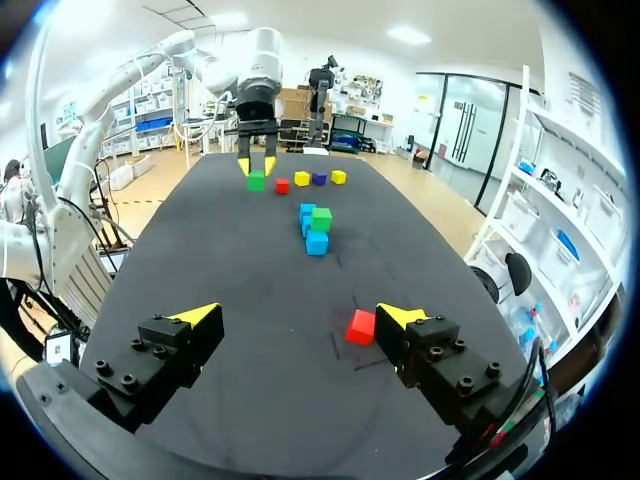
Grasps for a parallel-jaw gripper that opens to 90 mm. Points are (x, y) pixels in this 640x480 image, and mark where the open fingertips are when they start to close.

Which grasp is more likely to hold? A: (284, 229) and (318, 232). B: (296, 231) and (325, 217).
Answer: B

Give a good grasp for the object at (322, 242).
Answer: [[301, 230], [335, 233]]

